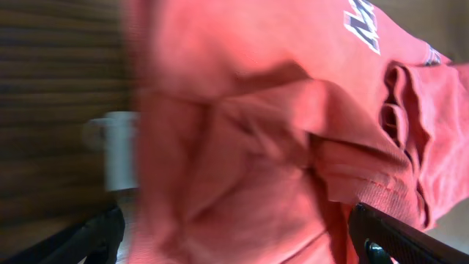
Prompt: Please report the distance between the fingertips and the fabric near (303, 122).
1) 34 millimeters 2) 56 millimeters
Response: 2)

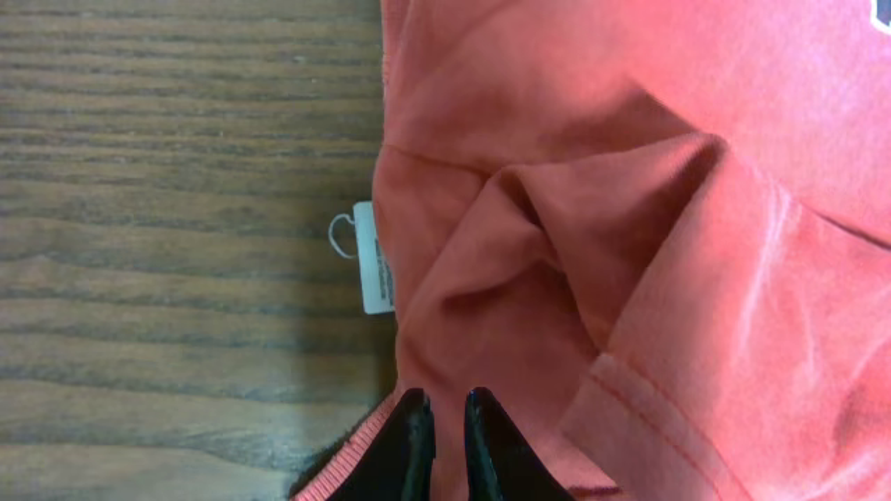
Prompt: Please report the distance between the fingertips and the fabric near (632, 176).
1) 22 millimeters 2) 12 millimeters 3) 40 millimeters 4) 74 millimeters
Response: 4)

